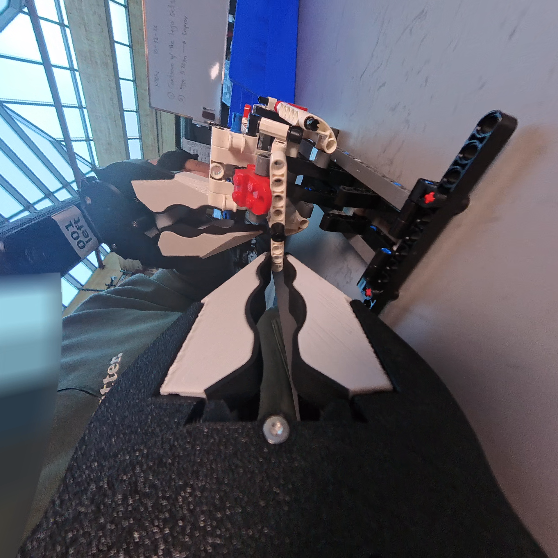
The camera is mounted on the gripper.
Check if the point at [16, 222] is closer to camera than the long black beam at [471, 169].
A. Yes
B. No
B
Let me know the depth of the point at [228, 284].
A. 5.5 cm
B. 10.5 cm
B
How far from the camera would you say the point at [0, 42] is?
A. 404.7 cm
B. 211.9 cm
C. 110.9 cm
A
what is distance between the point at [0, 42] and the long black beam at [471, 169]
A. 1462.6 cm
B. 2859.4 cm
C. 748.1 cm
C
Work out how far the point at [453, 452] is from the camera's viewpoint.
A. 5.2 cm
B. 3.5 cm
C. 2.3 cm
A
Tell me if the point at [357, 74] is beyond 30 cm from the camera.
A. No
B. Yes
A
